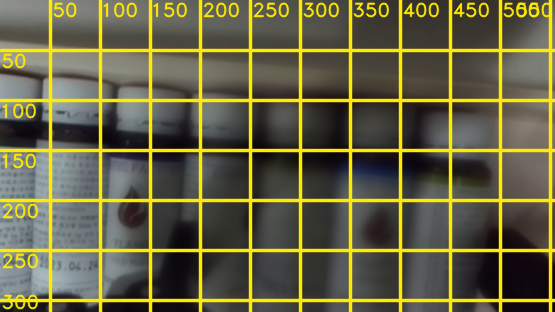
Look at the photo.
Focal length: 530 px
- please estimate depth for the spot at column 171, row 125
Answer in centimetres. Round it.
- About 16 cm.
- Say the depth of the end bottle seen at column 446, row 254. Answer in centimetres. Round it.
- Approximately 16 cm.
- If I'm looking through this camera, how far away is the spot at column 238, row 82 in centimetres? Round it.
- 15 cm from the camera.
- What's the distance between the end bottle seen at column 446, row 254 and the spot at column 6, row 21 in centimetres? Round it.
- It's about 16 cm.
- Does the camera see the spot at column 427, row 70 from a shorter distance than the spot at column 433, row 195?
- No
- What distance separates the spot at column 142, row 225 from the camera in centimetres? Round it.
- Around 16 cm.
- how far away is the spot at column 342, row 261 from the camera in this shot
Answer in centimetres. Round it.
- It's 16 cm away.
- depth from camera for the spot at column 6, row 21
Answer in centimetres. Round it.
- I'd say 18 cm.
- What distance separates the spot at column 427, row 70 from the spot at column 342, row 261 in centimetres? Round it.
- Just about 7 cm.
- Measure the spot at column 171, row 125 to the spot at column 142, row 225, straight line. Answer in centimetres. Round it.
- Close to 3 cm.
